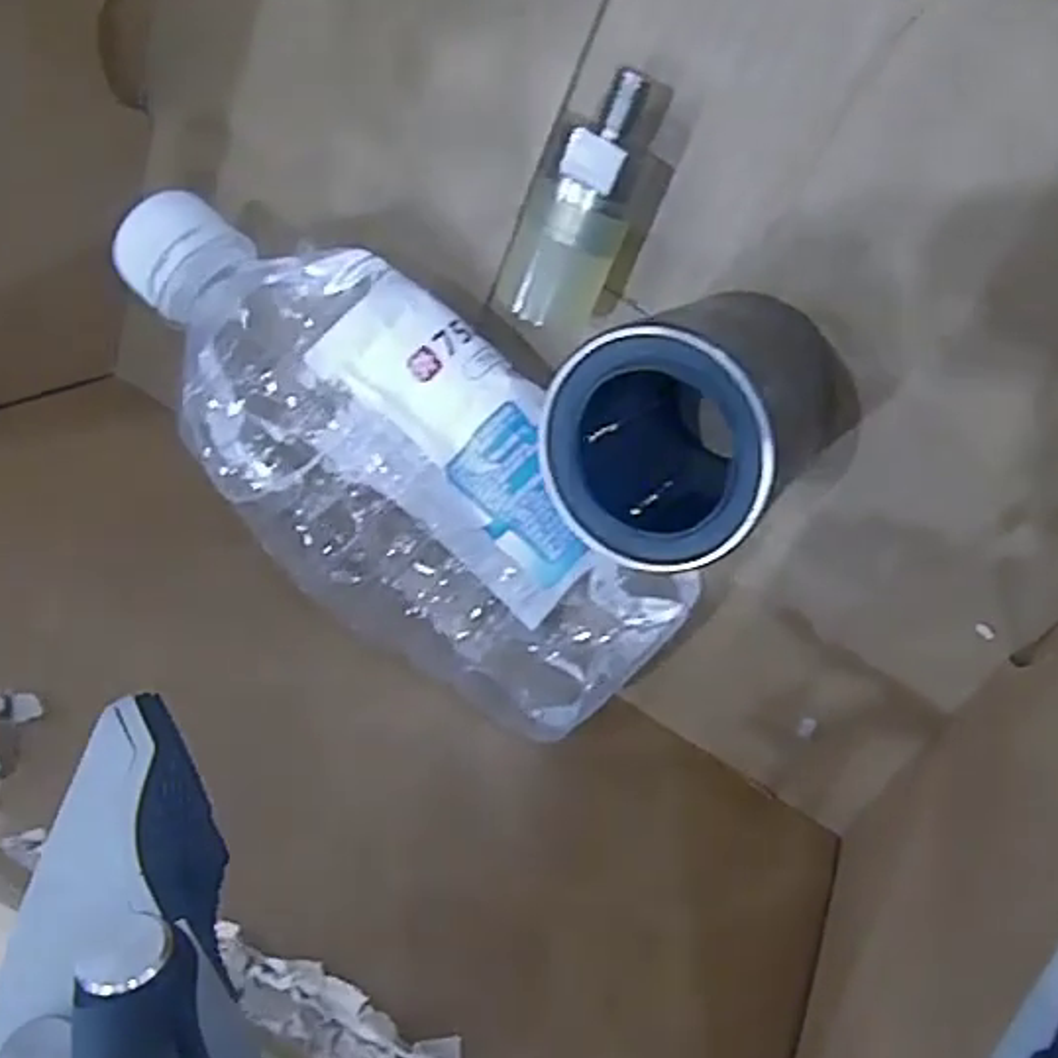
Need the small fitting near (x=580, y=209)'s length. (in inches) It's about 2.9 in long.
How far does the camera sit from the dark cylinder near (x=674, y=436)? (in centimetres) It's 23.5 cm away.
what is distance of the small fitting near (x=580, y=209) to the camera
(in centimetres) Close to 24.3 cm.
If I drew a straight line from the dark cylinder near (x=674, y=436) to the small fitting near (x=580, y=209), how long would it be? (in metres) That's roughly 0.066 m.
